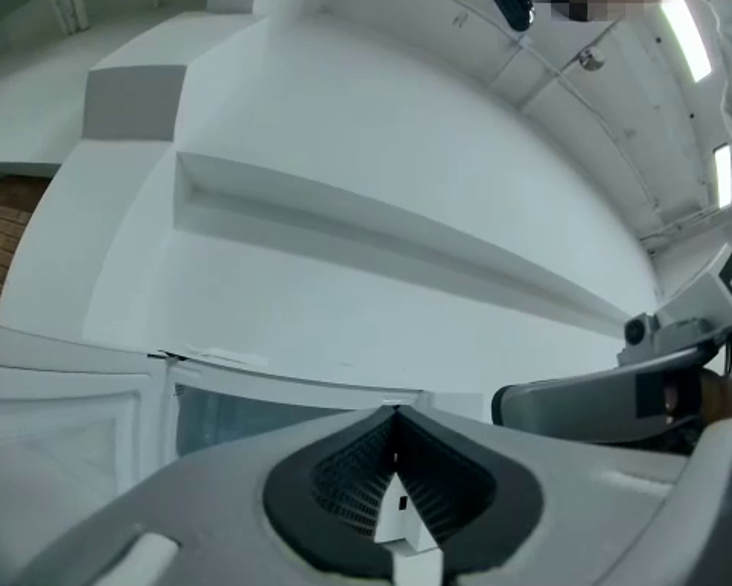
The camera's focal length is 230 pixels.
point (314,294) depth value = 0.657 m.
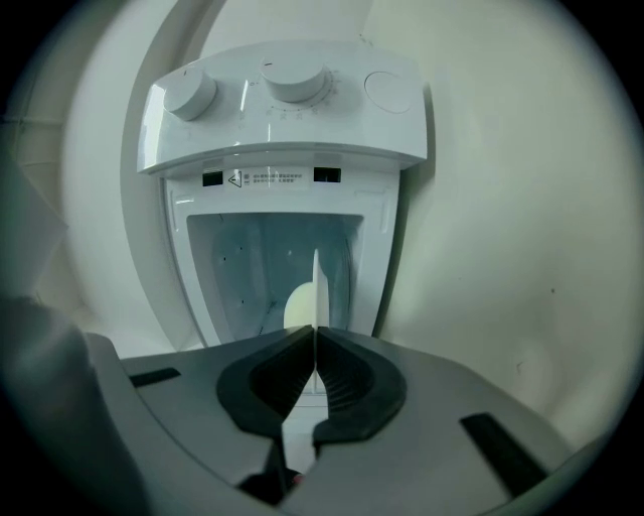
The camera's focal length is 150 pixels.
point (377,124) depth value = 0.077 m.
